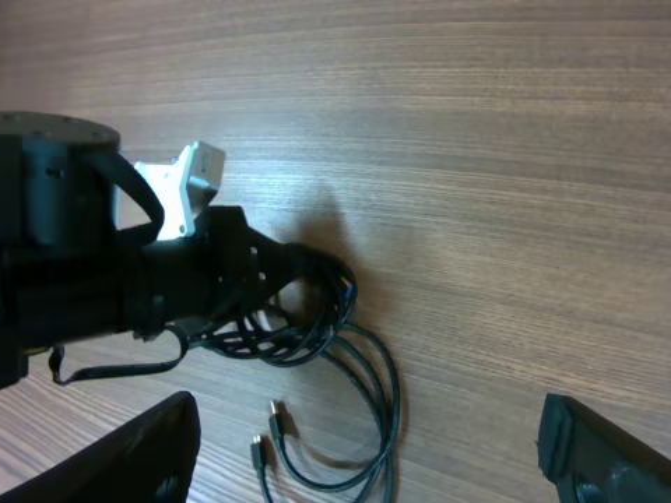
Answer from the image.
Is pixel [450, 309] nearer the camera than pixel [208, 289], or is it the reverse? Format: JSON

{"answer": "pixel [208, 289]"}

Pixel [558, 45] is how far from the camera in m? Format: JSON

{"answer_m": 0.346}

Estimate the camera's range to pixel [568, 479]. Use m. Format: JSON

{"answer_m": 0.082}

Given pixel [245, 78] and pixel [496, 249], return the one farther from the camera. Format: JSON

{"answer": "pixel [245, 78]"}

